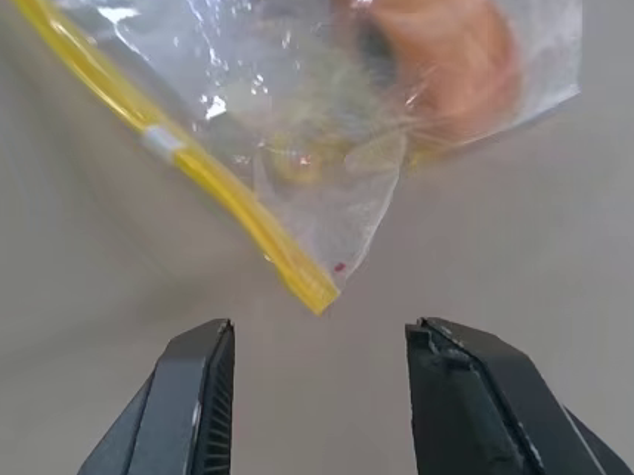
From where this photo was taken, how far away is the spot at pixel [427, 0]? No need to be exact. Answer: 23 cm
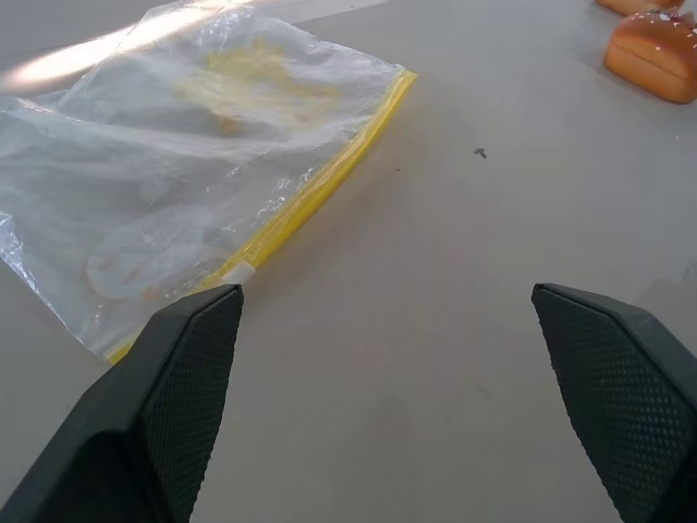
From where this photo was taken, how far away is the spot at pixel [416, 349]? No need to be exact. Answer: 15 cm
